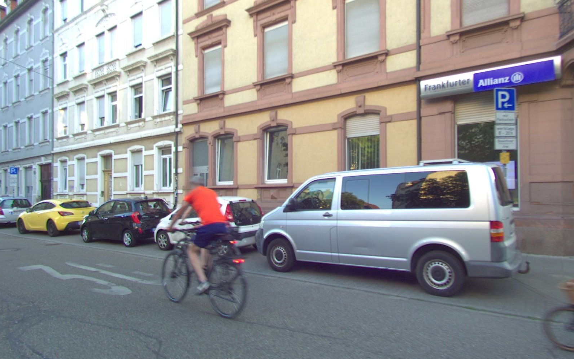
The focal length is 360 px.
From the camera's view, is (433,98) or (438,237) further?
(433,98)

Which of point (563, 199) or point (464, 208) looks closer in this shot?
point (464, 208)

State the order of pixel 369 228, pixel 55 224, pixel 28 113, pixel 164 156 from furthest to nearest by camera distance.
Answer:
1. pixel 28 113
2. pixel 164 156
3. pixel 55 224
4. pixel 369 228

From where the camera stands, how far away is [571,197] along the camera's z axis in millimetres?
8191

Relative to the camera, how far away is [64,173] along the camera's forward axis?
2358 cm

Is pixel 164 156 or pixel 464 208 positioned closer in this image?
pixel 464 208

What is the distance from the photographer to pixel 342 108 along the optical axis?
11571 mm

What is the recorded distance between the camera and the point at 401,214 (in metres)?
5.70

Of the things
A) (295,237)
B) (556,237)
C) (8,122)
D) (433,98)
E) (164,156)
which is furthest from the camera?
(8,122)

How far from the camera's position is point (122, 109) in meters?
19.1

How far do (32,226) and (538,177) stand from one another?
57.5 feet

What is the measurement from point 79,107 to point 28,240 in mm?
11464

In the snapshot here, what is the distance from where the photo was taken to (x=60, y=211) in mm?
13722

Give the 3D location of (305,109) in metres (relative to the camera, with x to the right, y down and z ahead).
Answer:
(0.62, -2.32, 12.38)

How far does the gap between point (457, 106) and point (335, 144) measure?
3628 mm

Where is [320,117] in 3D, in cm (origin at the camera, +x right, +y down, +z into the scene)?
(109, -200, 1201)

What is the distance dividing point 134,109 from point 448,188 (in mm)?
17438

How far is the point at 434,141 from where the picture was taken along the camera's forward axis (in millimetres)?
9799

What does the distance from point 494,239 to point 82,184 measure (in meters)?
22.8

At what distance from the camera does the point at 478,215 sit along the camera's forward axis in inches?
201

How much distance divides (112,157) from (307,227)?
16.3 m

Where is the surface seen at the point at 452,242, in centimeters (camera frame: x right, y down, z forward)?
(237, 88, 524)

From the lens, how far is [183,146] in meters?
16.0
